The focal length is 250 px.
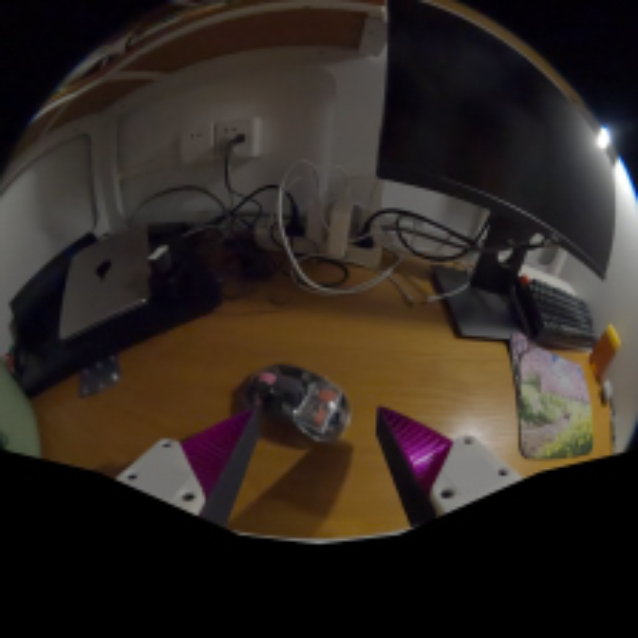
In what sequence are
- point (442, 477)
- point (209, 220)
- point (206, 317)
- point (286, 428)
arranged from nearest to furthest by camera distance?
point (442, 477), point (286, 428), point (206, 317), point (209, 220)

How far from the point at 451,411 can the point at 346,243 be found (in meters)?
0.28

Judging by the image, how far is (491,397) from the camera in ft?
0.79

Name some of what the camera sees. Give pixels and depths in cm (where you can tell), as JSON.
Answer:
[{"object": "smooth wooden worktop", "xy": [343, 328], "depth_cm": 31.1}, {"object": "mouse", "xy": [297, 403], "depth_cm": 19.7}, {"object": "dark monitor", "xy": [491, 129]}]

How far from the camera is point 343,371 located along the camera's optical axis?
26.2cm

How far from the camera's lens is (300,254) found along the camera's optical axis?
43.8cm

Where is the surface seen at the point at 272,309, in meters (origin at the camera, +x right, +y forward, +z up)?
(-0.063, 0.328, 0.012)

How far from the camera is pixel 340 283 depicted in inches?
15.06

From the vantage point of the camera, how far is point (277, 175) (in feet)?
1.45

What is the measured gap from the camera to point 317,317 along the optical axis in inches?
12.73

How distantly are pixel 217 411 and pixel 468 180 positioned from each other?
0.35 metres

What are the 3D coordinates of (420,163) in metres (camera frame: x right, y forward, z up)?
(0.101, 0.201, 0.156)

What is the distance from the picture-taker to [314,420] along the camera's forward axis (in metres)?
0.19

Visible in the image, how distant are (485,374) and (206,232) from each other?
57.8 centimetres

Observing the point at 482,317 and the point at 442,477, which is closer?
the point at 442,477

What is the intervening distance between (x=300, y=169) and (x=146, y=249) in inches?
12.80

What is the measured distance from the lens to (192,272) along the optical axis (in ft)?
1.08

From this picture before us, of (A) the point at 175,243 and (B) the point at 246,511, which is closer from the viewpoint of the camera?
(B) the point at 246,511
